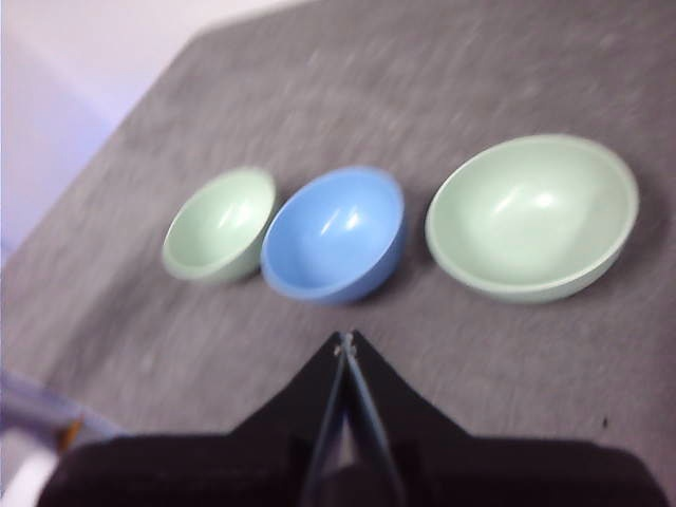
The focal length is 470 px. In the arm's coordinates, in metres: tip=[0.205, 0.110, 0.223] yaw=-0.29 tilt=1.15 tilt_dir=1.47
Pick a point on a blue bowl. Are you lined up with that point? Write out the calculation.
Blue bowl: pixel (335, 236)
Spot straight below the gripper: below the image
Offset right in the image ≈ -0.096 m
Offset up in the image ≈ 0.258 m
Image right, in the arm's axes = (cos(yaw), sin(yaw)) = (cos(-0.29), sin(-0.29)) = (0.958, -0.286)
Image up, in the arm's axes = (-sin(yaw), cos(yaw)) = (0.286, 0.958)
Move = offset right × image right + offset up × image up = -0.096 × (0.958, -0.286) + 0.258 × (0.286, 0.958) = (-0.018, 0.275) m
Goal = tip + move = (0.205, 0.110) + (-0.018, 0.275) = (0.187, 0.385) m
Length of the move = √((-0.018)² + 0.275²) = 0.276 m
Lined up (within 0.02 m)? 0.276 ≥ 0.02, so no
